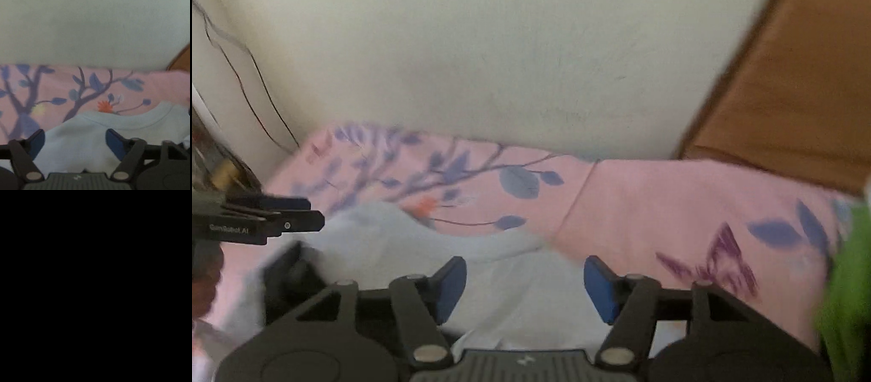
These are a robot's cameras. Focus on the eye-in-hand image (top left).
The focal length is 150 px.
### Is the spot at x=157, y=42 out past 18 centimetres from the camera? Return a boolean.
True

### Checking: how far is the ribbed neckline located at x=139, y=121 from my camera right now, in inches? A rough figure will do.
8 inches or so.

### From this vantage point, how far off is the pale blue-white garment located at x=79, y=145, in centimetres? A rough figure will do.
It's roughly 17 centimetres from the lens.

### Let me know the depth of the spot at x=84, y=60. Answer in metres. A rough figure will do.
Depth: 0.29 metres.

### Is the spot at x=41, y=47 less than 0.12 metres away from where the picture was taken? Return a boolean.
False

